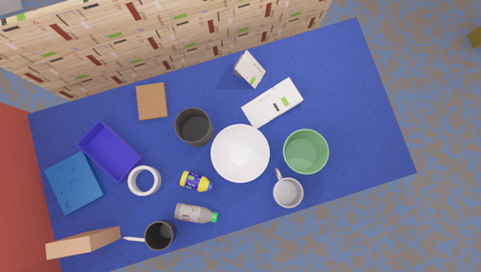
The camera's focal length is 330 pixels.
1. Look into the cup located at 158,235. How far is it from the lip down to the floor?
12.0 centimeters
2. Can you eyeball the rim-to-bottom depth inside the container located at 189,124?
12.2 centimeters
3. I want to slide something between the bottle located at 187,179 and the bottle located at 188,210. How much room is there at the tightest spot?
4.6 centimeters
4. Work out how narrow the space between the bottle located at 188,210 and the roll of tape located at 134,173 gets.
8.4 centimeters
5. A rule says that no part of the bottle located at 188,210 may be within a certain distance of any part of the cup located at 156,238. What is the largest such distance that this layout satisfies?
1.2 centimeters
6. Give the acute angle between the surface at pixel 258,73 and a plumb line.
41 degrees
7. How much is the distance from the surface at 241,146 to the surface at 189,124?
19.1 centimeters
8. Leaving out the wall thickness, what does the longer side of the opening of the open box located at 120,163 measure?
17.9 centimeters
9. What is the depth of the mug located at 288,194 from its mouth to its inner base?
6.9 centimeters
